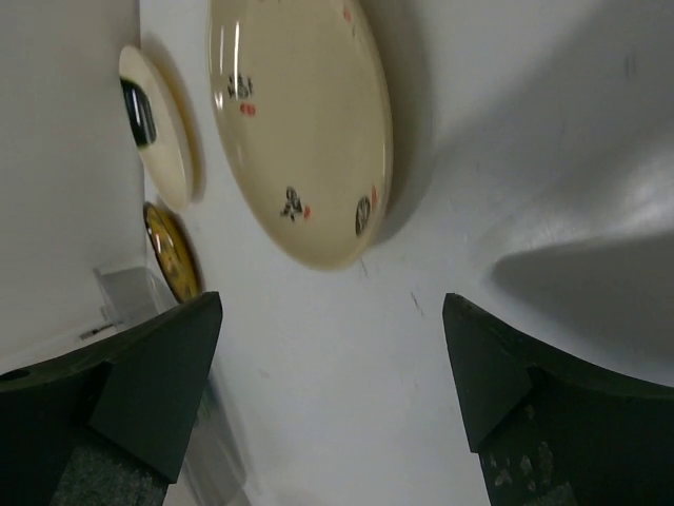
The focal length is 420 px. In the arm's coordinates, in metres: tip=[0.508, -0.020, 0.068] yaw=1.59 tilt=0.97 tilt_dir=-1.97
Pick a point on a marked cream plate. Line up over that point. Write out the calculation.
Marked cream plate: pixel (300, 117)
Spot straight below the gripper: (427, 260)
Gap right in the image ≈ -0.085 m
Gap up in the image ≈ 0.045 m
Image right, in the arm's axes = (cos(yaw), sin(yaw)) = (cos(1.59), sin(1.59)) = (-0.019, 1.000)
Image up, in the arm's axes = (-sin(yaw), cos(yaw)) = (-1.000, -0.019)
Move = gap right × image right + gap up × image up = -0.085 × (-0.019, 1.000) + 0.045 × (-1.000, -0.019) = (-0.043, -0.086) m
Goal = tip + move = (0.508, -0.020) + (-0.043, -0.086) = (0.465, -0.106) m
Length of the move = √((-0.043)² + (-0.086)²) = 0.096 m
Lined up to begin with (within 0.02 m)? 0.096 ≥ 0.02, so no
